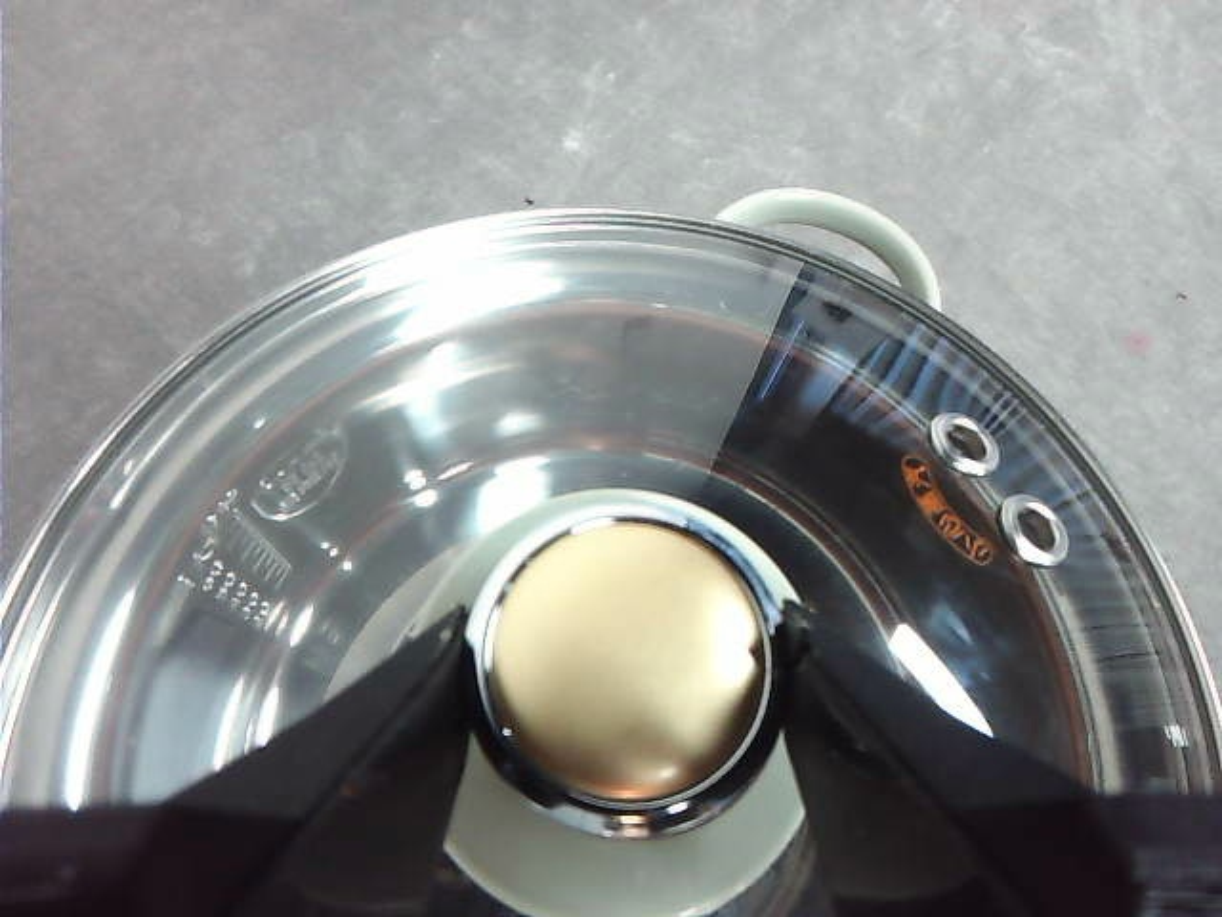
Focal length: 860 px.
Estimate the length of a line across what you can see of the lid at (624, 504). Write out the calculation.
Real span ≈ 22.3 cm
Endpoints: (53, 513), (1113, 497)
Apparent span = sqrt((1113 - 53)^2 + (513 - 497)^2) = 1060 px
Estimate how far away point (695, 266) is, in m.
0.223
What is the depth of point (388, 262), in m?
0.212
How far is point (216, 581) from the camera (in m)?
0.202
